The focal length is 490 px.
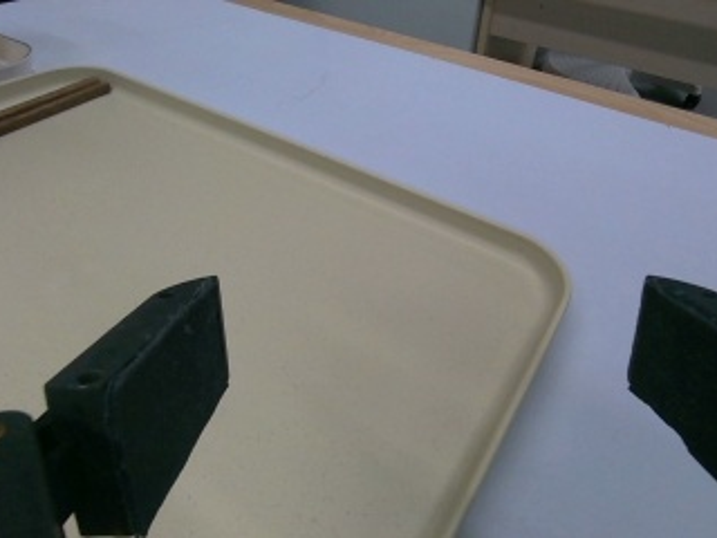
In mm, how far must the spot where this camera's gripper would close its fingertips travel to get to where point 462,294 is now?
109

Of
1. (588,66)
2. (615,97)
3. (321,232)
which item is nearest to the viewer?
(321,232)

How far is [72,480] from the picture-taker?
0.064 meters

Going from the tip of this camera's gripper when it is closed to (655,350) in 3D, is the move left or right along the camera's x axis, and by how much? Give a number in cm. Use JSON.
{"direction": "right", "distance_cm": 4.1}

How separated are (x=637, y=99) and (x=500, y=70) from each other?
0.128m

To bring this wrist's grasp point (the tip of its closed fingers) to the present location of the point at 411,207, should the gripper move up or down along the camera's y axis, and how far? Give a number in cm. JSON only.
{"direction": "up", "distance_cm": 3.9}

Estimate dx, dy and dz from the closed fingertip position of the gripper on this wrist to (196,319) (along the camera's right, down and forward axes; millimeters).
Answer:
(-43, 2, -28)

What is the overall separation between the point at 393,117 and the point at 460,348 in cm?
20.6

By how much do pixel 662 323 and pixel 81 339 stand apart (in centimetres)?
19.8

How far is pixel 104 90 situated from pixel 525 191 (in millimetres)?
296

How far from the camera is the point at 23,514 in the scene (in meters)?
0.051

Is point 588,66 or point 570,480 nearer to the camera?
point 570,480

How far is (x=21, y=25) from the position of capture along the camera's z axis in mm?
460

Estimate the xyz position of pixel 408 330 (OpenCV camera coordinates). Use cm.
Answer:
(2.1, 2.5, 20.1)

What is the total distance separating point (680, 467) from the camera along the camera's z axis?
0.521 ft

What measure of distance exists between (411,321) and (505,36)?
1.421 m

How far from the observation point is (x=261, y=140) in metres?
0.300

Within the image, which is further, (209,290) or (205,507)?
(205,507)

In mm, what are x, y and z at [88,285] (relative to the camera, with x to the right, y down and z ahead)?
(-117, 7, 218)

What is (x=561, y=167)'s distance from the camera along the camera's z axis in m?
0.301

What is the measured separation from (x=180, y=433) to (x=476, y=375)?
13.0cm

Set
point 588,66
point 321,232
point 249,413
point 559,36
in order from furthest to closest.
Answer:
point 588,66 → point 559,36 → point 321,232 → point 249,413

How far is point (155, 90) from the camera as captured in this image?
339mm

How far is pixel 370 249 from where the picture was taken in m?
0.237

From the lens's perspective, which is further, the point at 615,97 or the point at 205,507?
the point at 615,97

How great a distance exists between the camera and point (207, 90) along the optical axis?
36.9 centimetres

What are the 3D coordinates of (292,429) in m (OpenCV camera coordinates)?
(-0.022, 0.055, 0.169)
